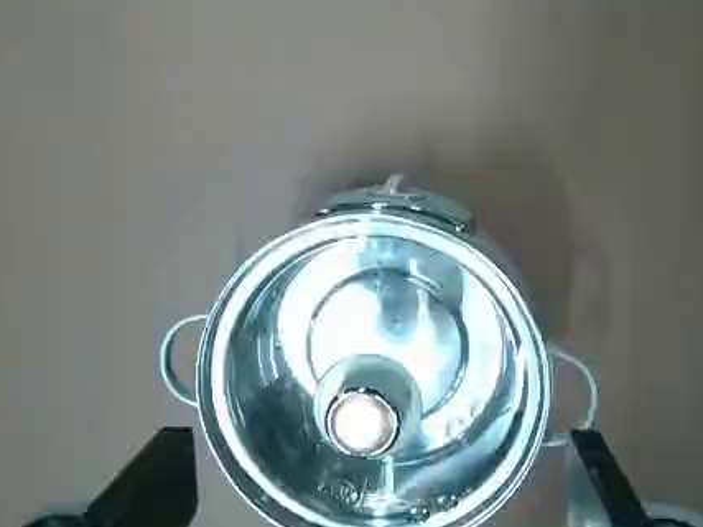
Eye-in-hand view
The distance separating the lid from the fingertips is 25.4 centimetres.
